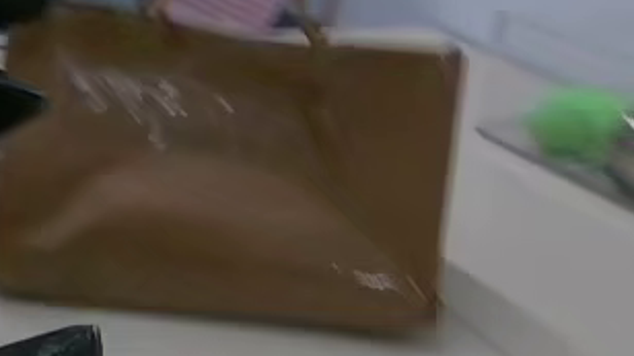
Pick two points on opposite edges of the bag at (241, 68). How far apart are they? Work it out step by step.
Physical size ≈ 19.6 cm
Edge pixels: (8, 46), (457, 89)
Apparent size = √((457 - 8)² + (89 - 46)²) = 451 px
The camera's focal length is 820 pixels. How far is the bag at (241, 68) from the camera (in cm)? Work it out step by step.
Distance = focal length · physical size / apparent size = 820 · 19.6 / 451 = 35.6 cm
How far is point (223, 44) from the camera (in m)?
0.35
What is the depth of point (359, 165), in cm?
35.6
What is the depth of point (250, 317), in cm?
36.9
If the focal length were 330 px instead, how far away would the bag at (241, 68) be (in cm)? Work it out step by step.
Distance = focal length · physical size / apparent size = 330 · 19.6 / 451 = 14.3 cm
